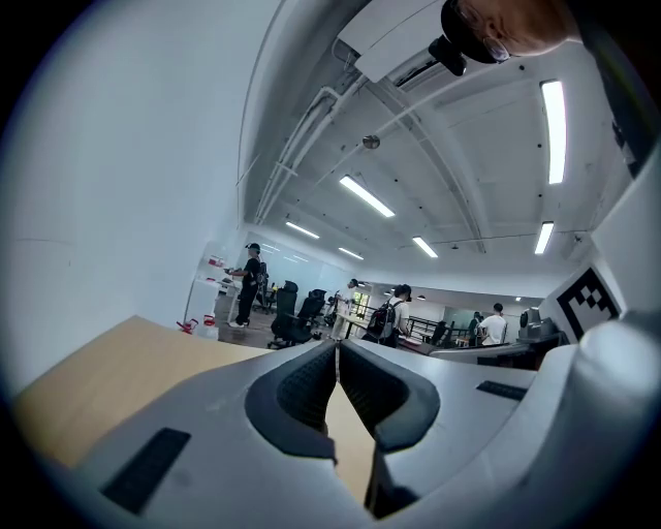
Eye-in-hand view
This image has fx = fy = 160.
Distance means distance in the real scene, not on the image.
spatial distance the spot at (201, 211) to the spot at (364, 123) - 2.28 m.
the spot at (359, 124) distance to camera - 1.77 m.
the spot at (364, 123) depth from viewpoint - 1.74 m.
the spot at (352, 232) distance from viewpoint - 5.24 m.
distance from camera to the spot at (305, 232) - 4.80 m.
sensor-to-spot at (364, 141) distance - 1.38 m.
the spot at (201, 211) depth from viewpoint - 0.97 m.
